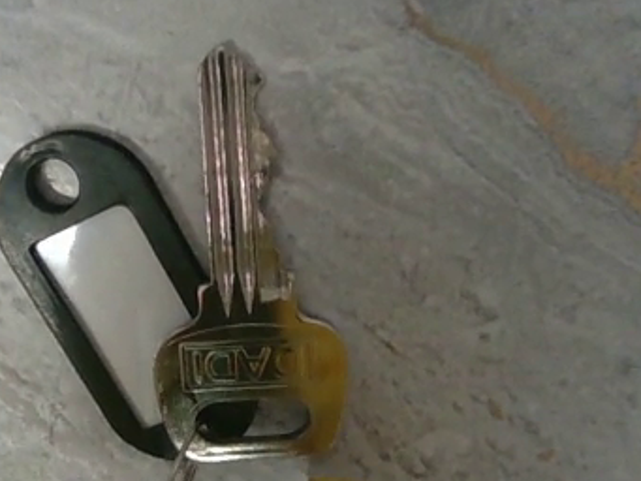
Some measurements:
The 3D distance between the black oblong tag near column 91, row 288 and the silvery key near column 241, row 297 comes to 0.8 inches.
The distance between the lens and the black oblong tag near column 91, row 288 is 3.7 inches.
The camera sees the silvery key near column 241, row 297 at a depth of 3.6 inches.
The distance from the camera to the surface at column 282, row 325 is 3.7 inches.
